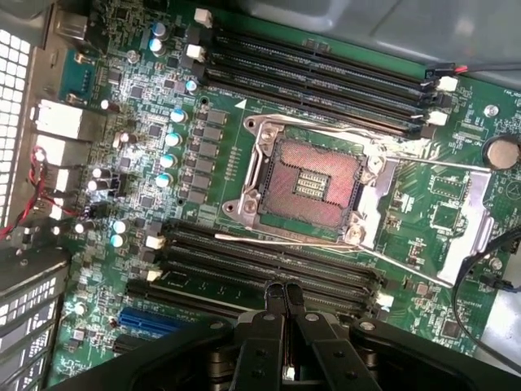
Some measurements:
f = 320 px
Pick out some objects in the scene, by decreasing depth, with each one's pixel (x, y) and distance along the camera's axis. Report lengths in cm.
black RAM slot: [124, 343]; 21.2 cm
black RAM slot: [261, 273]; 21.1 cm
blue expansion slot: [143, 321]; 20.9 cm
black RAM slot: [181, 229]; 20.6 cm
black RAM slot: [144, 290]; 20.6 cm
green computer motherboard: [184, 155]; 20.6 cm
blue-topped capacitor: [116, 240]; 20.4 cm
black RAM slot: [364, 93]; 20.0 cm
blue-topped capacitor: [164, 180]; 19.9 cm
blue-topped capacitor: [168, 160]; 19.8 cm
black RAM slot: [303, 88]; 19.7 cm
black RAM slot: [356, 81]; 19.7 cm
black RAM slot: [220, 83]; 19.7 cm
black RAM slot: [405, 81]; 19.7 cm
blue-topped capacitor: [172, 139]; 19.6 cm
blue-topped capacitor: [177, 115]; 19.4 cm
blue-topped capacitor: [191, 86]; 19.4 cm
blue-topped capacitor: [157, 47]; 19.1 cm
blue-topped capacitor: [159, 31]; 19.0 cm

